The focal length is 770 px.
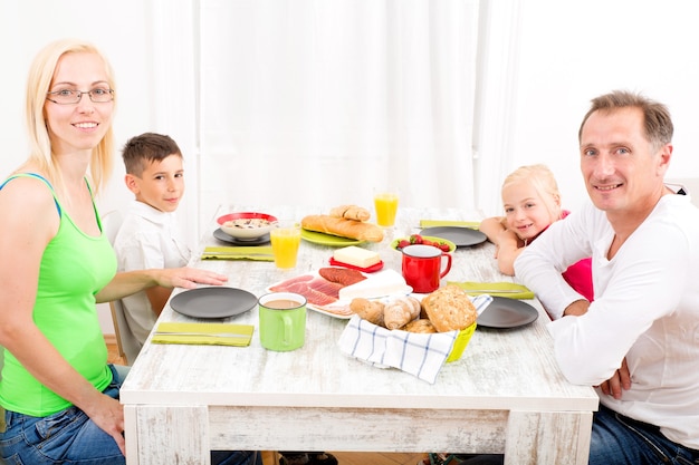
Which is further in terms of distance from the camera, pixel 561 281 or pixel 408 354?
pixel 561 281

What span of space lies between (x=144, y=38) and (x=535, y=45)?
5.48 ft

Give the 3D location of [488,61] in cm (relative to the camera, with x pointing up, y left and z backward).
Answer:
(74, -60, -335)

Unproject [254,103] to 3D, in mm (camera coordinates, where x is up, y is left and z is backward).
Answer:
(561, 413, -3348)

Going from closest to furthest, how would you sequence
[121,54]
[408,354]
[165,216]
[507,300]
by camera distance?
[408,354], [507,300], [165,216], [121,54]

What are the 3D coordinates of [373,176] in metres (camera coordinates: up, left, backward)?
(0.25, -0.11, -3.47)

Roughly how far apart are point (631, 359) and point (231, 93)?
7.27 ft

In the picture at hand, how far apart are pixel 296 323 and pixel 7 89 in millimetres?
2296

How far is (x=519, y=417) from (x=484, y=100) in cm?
223

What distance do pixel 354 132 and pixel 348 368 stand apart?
2.07 meters

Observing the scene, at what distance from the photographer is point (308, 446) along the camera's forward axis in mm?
1401

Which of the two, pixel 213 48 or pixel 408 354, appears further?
pixel 213 48

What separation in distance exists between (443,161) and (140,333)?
67.7 inches

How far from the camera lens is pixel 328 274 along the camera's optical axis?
6.23ft

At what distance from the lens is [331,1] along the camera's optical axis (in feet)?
10.7

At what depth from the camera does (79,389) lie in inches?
63.2

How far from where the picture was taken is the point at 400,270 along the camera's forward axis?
2061mm

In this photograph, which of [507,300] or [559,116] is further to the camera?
[559,116]

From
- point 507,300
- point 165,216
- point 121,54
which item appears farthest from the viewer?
point 121,54

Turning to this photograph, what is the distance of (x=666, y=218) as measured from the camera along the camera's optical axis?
1.52m

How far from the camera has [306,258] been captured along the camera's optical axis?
2.16 metres

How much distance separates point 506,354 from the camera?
154 centimetres

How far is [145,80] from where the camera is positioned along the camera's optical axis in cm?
327
